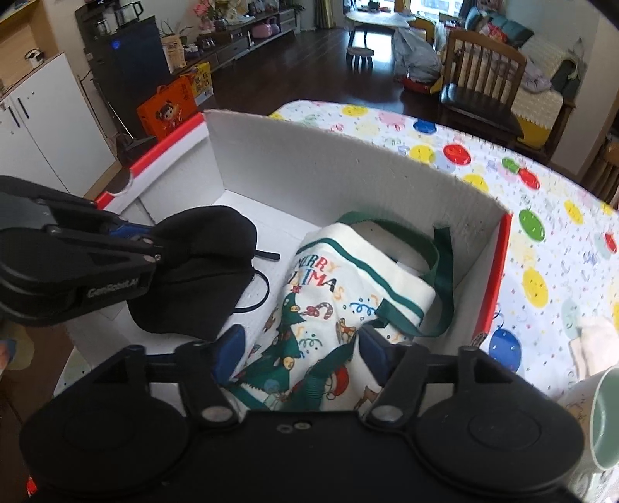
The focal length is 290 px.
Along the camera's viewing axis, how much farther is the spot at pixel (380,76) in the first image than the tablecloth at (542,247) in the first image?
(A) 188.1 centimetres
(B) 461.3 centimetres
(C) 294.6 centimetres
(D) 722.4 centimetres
(A)
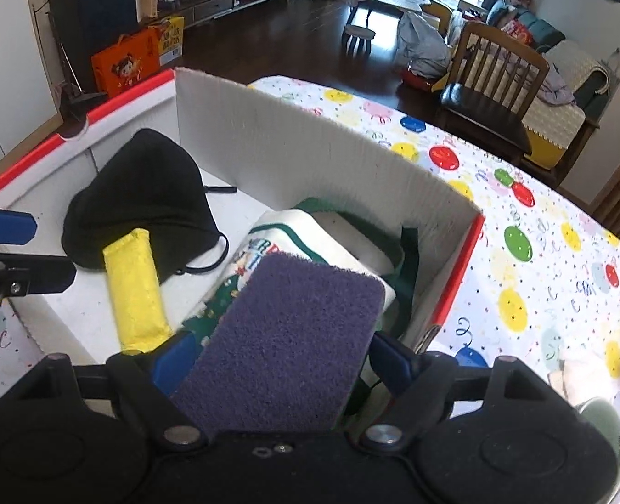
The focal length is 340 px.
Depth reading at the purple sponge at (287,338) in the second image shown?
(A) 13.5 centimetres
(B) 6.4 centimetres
(A)
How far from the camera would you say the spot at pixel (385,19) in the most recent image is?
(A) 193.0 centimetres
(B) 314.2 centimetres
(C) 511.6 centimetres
(B)
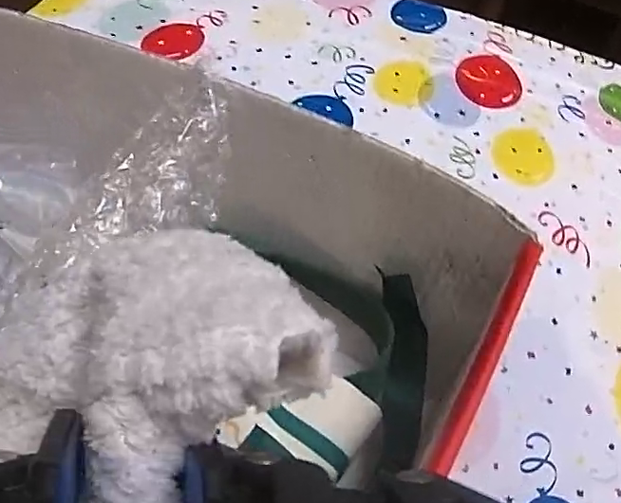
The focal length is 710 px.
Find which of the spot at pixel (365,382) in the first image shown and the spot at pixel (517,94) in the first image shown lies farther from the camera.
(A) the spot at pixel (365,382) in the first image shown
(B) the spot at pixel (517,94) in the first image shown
(B)
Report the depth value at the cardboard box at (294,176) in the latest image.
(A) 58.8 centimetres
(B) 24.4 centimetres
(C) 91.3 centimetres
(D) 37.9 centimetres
(B)
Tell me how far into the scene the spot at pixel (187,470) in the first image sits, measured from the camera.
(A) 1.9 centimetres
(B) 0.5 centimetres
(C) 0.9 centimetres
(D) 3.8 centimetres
(D)
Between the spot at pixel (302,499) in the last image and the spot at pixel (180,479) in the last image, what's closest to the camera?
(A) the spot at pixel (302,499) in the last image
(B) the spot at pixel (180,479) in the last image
(A)
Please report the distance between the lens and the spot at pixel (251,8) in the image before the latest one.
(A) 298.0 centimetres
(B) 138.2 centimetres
(A)
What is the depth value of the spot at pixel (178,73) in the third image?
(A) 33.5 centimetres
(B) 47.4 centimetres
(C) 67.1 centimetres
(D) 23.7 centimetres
(D)
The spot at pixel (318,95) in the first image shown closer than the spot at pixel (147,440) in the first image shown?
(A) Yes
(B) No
(B)
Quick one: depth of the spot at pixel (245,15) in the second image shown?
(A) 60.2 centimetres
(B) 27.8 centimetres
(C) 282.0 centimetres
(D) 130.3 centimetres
(C)
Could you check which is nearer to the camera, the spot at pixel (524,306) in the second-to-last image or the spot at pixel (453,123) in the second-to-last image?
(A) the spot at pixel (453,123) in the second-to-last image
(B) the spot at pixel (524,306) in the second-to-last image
(B)
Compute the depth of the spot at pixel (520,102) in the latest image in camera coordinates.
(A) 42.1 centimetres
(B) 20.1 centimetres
(A)
